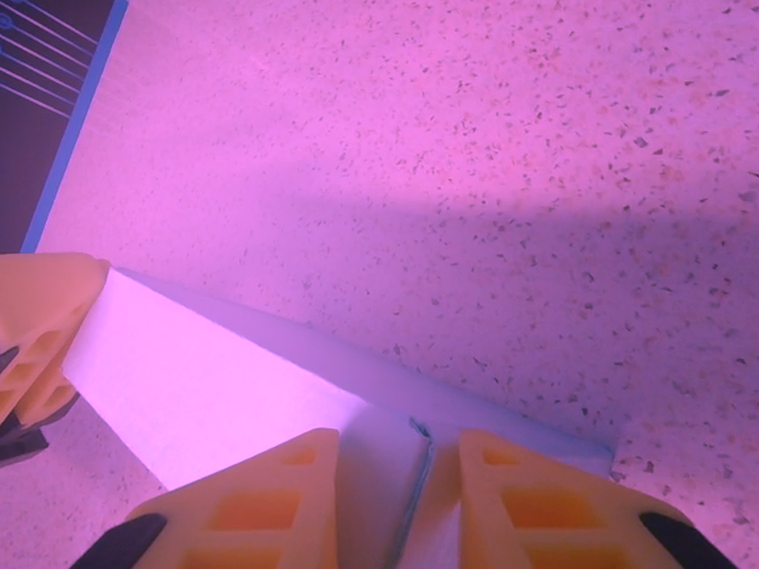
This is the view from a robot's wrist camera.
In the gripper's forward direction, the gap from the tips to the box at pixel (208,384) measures 3cm.
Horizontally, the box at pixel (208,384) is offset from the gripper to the left.
